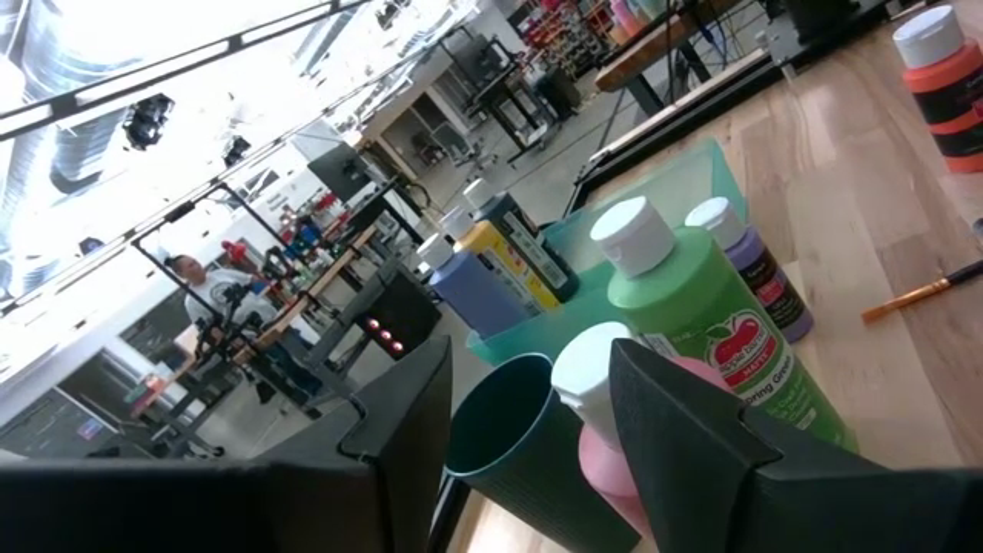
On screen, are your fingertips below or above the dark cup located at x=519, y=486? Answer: above
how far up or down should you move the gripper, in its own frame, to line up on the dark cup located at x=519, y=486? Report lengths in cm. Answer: 11.8 cm down
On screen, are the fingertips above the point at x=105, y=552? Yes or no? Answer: yes
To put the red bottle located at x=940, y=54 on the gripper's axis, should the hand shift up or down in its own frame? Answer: up
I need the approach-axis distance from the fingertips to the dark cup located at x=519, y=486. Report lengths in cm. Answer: ~9.4 cm
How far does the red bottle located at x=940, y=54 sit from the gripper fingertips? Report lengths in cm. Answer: ~33.2 cm
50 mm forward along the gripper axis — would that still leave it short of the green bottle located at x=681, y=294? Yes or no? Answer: yes
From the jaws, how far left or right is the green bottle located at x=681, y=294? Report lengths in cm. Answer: 5.9 cm right
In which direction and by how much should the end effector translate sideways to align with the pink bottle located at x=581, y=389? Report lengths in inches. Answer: 0.5 in right
